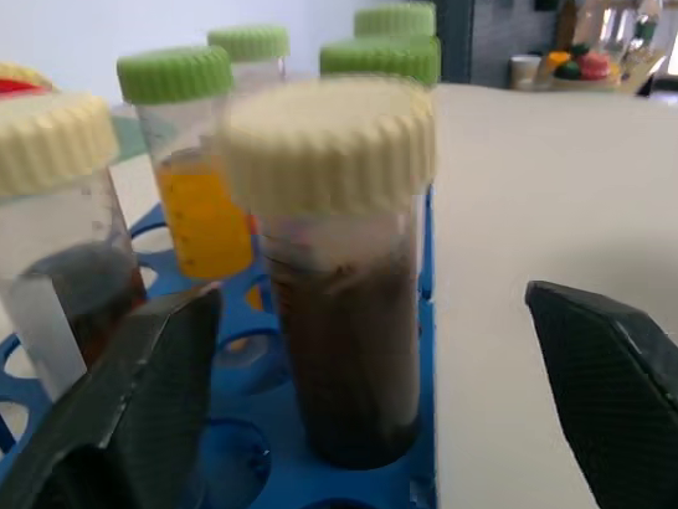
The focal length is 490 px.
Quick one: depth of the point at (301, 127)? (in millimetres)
Close to 75 millimetres.
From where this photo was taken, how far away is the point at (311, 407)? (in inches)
Approximately 3.9 inches.
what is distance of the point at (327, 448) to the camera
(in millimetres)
Looks like 102 millimetres.
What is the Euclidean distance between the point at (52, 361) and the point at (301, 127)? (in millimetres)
roughly 85 millimetres
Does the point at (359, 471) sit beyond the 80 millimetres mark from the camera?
Yes
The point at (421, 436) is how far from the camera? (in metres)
Estimated at 0.107 metres.
